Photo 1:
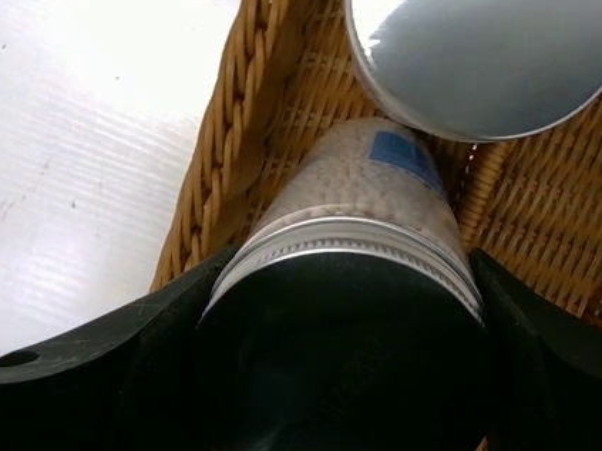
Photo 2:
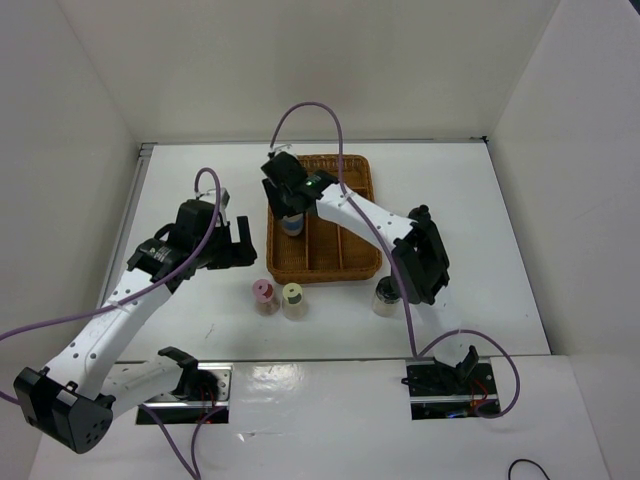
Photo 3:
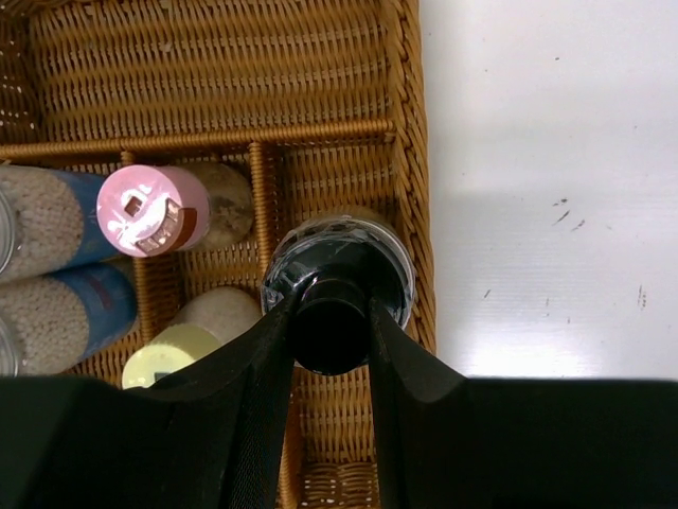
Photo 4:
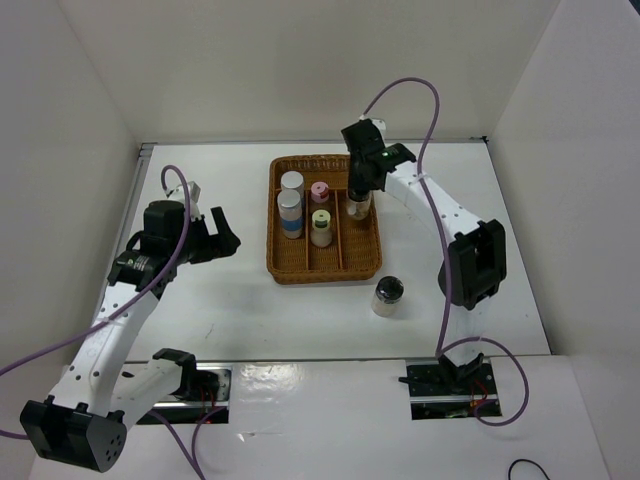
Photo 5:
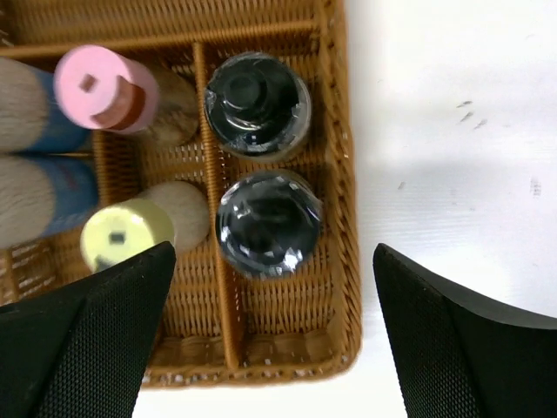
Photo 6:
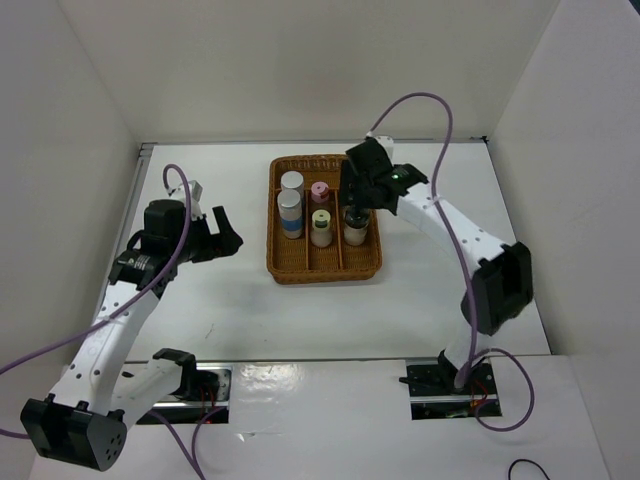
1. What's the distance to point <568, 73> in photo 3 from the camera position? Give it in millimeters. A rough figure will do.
around 297mm
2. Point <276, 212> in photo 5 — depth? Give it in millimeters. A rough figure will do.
around 194mm
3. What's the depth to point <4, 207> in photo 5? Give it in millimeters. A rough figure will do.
around 187mm
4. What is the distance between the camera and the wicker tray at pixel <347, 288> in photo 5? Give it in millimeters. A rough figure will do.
around 263mm
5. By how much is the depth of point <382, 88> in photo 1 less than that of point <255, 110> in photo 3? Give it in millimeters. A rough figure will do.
197mm
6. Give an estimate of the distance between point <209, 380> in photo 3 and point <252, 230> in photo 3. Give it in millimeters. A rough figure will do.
around 249mm
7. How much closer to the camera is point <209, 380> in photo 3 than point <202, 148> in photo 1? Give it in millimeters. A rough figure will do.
136mm
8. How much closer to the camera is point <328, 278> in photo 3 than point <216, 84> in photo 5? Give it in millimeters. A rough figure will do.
28mm
